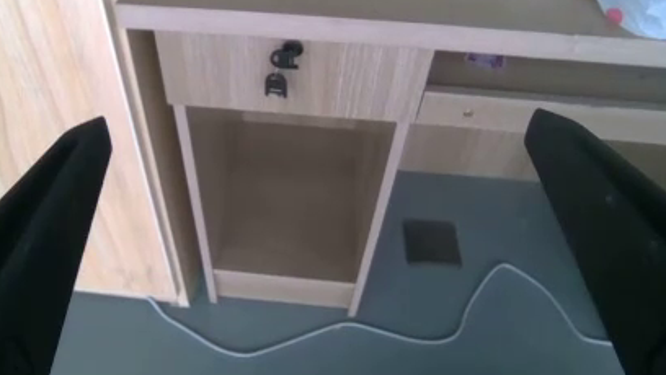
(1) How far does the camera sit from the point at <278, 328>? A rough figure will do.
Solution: 93cm.
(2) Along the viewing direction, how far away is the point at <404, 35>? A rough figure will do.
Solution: 47cm.
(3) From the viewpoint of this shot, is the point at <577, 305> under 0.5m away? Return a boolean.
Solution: False
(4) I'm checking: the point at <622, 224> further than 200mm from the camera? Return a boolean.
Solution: False
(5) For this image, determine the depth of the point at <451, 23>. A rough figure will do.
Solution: 47cm.
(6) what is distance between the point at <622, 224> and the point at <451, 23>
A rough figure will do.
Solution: 40cm.
